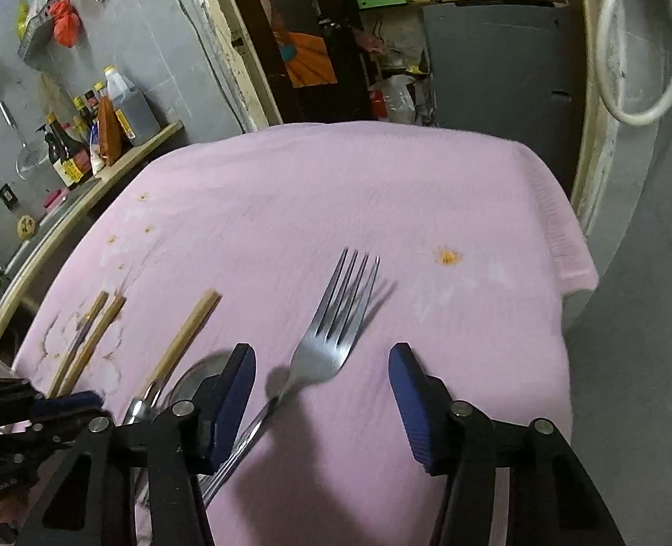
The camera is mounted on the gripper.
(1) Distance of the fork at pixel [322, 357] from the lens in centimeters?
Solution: The camera's distance to the fork at pixel [322, 357] comes out to 13cm.
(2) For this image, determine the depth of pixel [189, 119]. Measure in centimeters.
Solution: Pixel [189, 119] sits 62cm from the camera.
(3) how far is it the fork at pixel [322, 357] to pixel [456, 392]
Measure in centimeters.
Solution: The fork at pixel [322, 357] and pixel [456, 392] sit about 6cm from each other.
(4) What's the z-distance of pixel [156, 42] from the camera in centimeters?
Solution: The range from the camera to pixel [156, 42] is 45cm.
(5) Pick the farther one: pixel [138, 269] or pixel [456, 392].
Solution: Of pixel [138, 269] and pixel [456, 392], the more remote from the camera is pixel [138, 269].
